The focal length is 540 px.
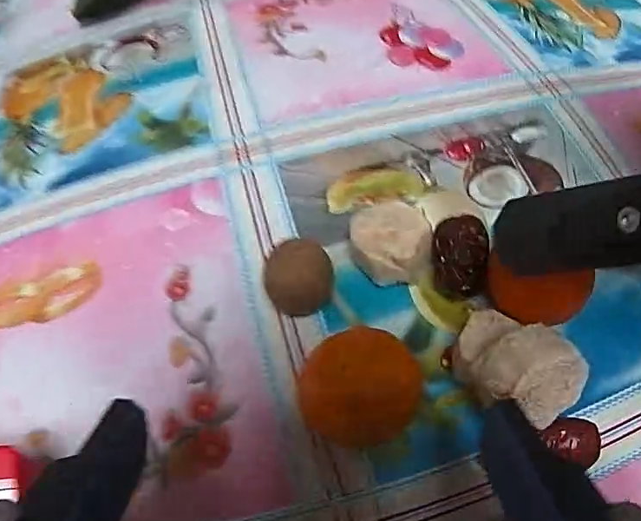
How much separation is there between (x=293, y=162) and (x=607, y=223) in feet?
0.431

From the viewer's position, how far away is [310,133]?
21.6cm

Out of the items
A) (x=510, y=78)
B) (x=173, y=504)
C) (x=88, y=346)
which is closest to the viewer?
(x=173, y=504)

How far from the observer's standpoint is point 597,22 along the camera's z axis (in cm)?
26.4

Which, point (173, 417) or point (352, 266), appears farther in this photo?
point (352, 266)

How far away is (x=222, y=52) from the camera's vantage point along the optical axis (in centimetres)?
25.7

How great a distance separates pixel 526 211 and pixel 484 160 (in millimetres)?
87

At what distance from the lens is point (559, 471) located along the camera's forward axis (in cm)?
8.4

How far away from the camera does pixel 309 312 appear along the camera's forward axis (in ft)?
0.545

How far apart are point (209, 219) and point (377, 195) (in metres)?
0.063

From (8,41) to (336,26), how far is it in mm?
229

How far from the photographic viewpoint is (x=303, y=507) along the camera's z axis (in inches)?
5.35

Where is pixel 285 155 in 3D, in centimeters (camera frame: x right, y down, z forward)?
(-1.4, -4.2, 20.9)

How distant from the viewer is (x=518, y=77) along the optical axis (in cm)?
23.1

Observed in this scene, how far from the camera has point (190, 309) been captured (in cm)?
17.4

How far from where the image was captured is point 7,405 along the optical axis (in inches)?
6.16

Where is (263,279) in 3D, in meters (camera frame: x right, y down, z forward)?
(-0.018, 0.006, 0.163)

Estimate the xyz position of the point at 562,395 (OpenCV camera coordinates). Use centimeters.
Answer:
(6.4, 3.5, 12.8)

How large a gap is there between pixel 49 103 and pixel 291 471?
225 millimetres

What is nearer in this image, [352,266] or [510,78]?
[352,266]

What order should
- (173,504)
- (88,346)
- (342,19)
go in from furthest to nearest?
1. (342,19)
2. (88,346)
3. (173,504)

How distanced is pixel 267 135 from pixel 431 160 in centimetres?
6.8
